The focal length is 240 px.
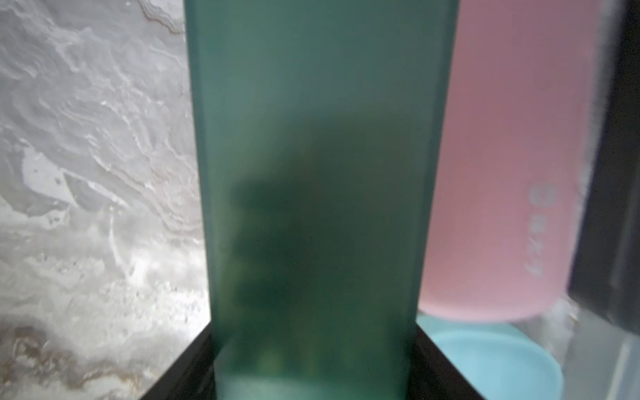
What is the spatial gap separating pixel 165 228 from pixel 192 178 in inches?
1.18

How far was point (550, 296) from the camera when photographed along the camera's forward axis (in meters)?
0.116

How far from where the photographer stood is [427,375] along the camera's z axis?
6.0cm

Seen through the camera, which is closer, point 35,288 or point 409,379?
point 409,379

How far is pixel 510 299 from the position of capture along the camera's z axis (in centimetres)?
11.6

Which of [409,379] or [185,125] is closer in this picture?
[409,379]

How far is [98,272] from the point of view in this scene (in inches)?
4.97

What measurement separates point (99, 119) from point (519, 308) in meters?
0.226

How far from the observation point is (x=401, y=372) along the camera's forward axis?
68 mm

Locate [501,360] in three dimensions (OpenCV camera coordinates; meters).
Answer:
(0.091, 0.075, 0.122)

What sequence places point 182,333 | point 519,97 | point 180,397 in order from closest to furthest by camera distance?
1. point 180,397
2. point 519,97
3. point 182,333

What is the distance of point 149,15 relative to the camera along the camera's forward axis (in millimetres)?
110

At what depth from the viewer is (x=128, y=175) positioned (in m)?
0.120

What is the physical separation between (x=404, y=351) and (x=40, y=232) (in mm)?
187

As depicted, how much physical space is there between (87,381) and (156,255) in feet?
0.284

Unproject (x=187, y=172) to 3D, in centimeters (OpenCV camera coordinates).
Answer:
(-6.9, -1.4, 12.0)

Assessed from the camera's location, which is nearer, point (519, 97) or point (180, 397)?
point (180, 397)

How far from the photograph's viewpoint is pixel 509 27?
0.107 m

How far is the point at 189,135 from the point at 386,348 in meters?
0.121

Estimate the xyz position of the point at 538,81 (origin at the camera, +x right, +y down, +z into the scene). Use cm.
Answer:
(9.9, -5.0, 10.9)

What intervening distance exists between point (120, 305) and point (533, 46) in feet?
0.792

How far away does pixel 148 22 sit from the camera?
0.364 feet

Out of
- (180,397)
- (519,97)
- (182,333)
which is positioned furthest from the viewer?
(182,333)
